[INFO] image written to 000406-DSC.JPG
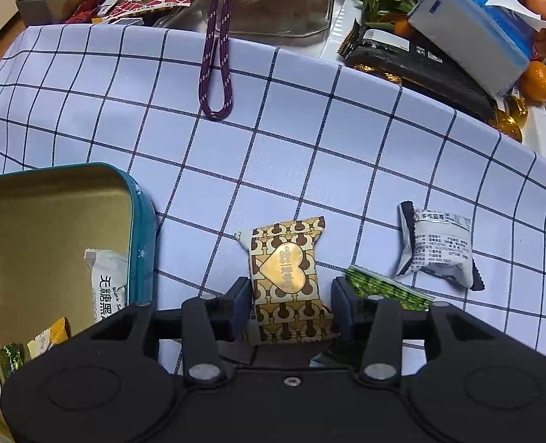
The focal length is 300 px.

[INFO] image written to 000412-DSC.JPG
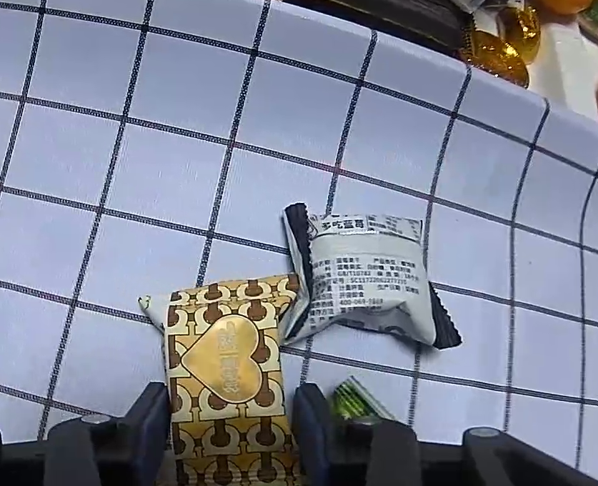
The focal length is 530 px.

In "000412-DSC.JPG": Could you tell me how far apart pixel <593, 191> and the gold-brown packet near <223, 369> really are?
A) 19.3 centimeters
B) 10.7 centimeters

A) 19.3 centimeters

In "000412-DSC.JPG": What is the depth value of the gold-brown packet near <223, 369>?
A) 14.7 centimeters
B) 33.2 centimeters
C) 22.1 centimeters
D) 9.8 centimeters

A) 14.7 centimeters

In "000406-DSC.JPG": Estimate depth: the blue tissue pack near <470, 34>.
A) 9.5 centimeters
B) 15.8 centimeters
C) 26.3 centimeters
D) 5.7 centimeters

B) 15.8 centimeters

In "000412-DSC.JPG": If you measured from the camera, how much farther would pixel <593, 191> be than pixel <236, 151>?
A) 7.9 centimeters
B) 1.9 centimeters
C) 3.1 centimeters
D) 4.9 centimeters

C) 3.1 centimeters

